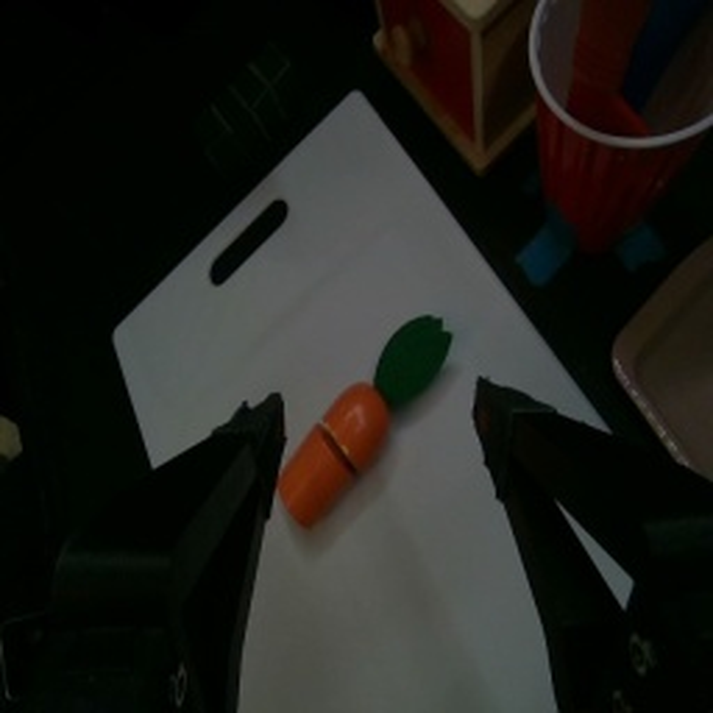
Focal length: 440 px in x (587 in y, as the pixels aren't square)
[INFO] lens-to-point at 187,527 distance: 0.077 m
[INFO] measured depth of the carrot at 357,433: 0.271 m
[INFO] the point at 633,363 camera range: 0.257 m
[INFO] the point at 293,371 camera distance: 0.325 m
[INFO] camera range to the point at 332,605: 0.270 m
